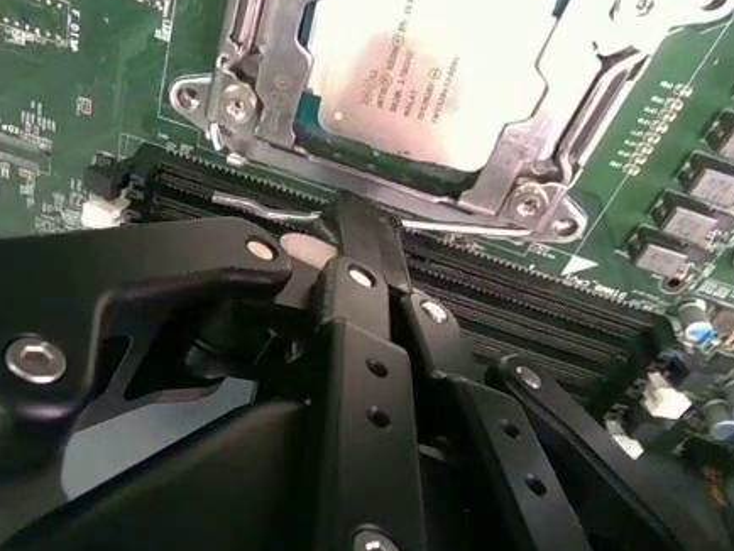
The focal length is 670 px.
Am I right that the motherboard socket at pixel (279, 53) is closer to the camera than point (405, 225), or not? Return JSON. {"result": true}
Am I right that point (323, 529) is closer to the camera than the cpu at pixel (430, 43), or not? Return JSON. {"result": true}
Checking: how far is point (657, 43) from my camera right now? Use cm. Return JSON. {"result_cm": 13.6}
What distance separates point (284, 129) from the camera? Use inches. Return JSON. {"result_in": 6.0}
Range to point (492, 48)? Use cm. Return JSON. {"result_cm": 13.5}
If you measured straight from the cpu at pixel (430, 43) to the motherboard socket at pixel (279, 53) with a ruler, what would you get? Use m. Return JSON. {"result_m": 0.032}
